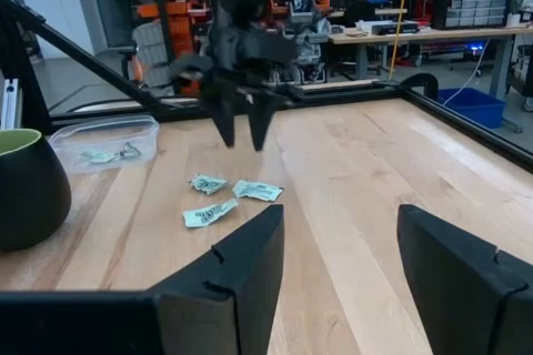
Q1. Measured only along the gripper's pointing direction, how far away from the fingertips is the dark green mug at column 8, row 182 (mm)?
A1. 198 millimeters

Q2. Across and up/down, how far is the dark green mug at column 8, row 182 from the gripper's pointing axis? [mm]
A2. left 280 millimeters, down 80 millimeters

